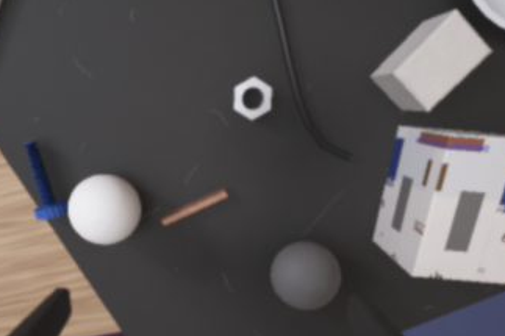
Prompt: In order to align with the nut at (263, 91), should the arm translate left or right?
Response: It's right for the nut at (263, 91).

Prompt: Report the horizontal and vertical correction that brings the gripper in line with the block at (430, 61). I need it in centimetres.
Response: Just 10.2 cm to the right and 8.2 cm up.

Prompt: teleop check: sideways distance from claw to the ball at (103, 210), in centimetres?
Response: My estimate is 5.5 cm to the left.

Prompt: Which is closer to the manipulator's fingertips, point (346, 44) or the driver bit at (194, 207)?
Response: It's the driver bit at (194, 207) that's closer.

Prompt: How far into the scene is the ball at (305, 275), counting from the camera, in centimetres?
Response: It's about 20.3 cm away.

Prompt: How much lateral travel brings the tool tip in line with the box at (493, 207), in centimetres?
Response: About 13.1 cm to the right.

Prompt: Do you know how far the fingertips are from the bolt at (44, 188), in centimetres?
Response: 13.9 cm from the fingertips.

Prompt: What is the distance that the fingertips are from point (341, 291), in centimetres?
Response: Close to 14.7 cm.

